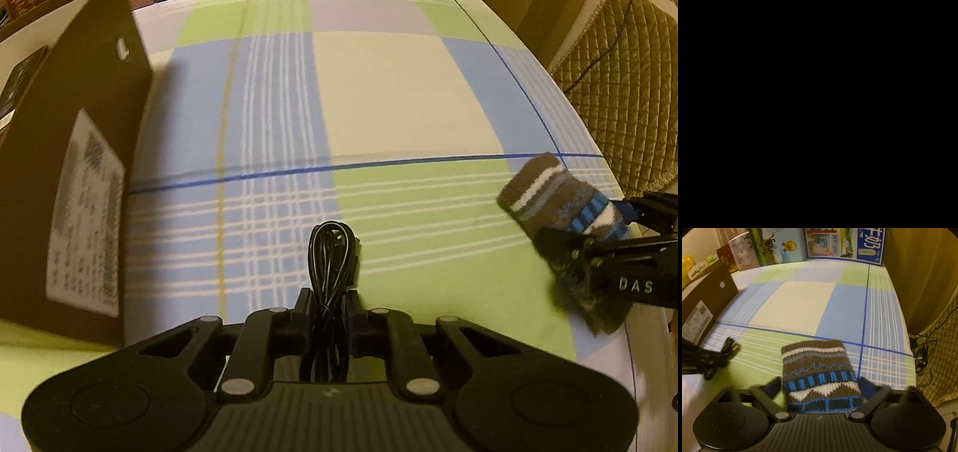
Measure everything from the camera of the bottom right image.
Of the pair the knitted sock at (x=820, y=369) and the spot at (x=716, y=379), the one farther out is the spot at (x=716, y=379).
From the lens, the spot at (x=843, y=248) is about 13.7 inches away.
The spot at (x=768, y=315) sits 9.7 inches from the camera.
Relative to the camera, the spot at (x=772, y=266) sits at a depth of 16.2 inches.
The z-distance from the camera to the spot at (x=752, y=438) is 1.5 inches.
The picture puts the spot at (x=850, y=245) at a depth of 13.0 inches.
